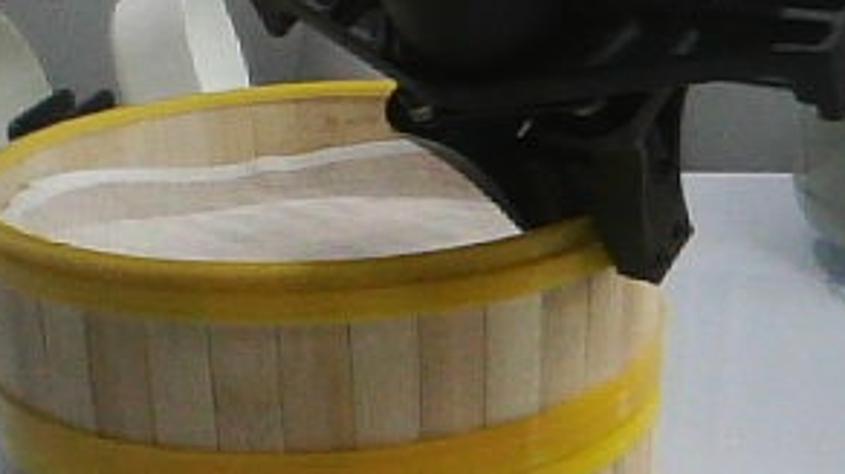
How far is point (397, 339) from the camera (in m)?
0.358
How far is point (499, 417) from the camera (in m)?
0.377
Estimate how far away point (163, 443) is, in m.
0.372
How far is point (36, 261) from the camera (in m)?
0.373
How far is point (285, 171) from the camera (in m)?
0.548
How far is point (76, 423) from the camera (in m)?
0.382
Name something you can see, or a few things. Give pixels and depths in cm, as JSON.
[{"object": "bamboo steamer tray yellow rim", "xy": [296, 293], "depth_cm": 35.1}, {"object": "grey armchair", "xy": [730, 128], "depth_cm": 108.3}]
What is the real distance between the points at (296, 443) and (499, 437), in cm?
5.4
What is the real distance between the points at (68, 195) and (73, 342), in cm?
14.0
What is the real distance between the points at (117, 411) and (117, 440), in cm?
0.8
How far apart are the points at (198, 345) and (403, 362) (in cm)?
5.2
